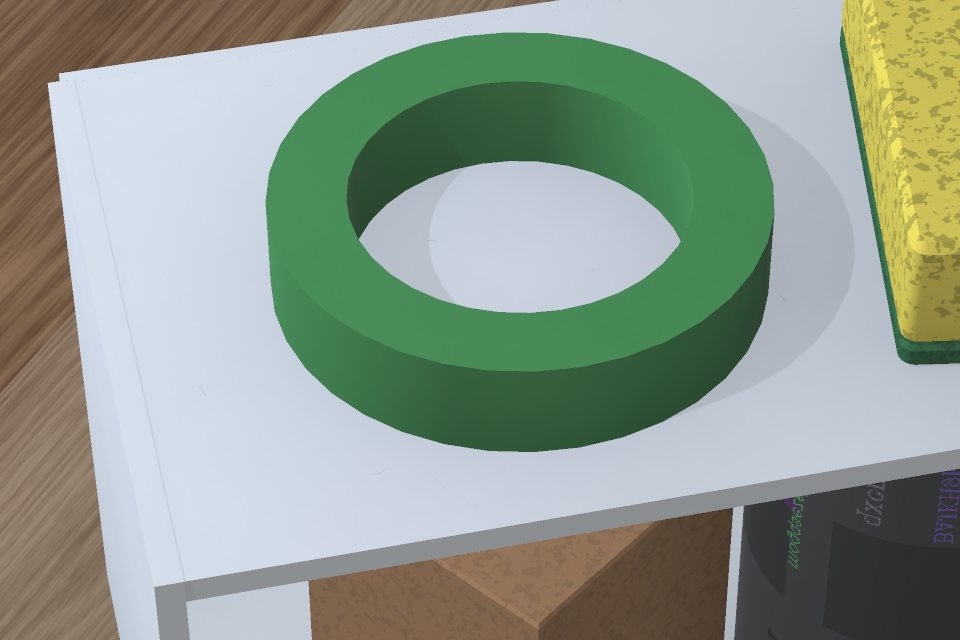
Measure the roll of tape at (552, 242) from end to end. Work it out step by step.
True size ≈ 10.8 cm
Edges: (268, 242), (771, 242)
Apparent size = 771 - 268 = 503 px
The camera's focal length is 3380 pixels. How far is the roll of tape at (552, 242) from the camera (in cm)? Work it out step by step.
Depth = focal length · true size / apparent size = 3380 · 10.8 / 503 = 72.6 cm
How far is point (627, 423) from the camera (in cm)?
71.7
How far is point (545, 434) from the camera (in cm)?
71.3
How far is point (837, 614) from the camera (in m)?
0.818
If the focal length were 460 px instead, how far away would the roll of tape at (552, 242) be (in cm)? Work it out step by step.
Depth = focal length · true size / apparent size = 460 · 10.8 / 503 = 9.9 cm
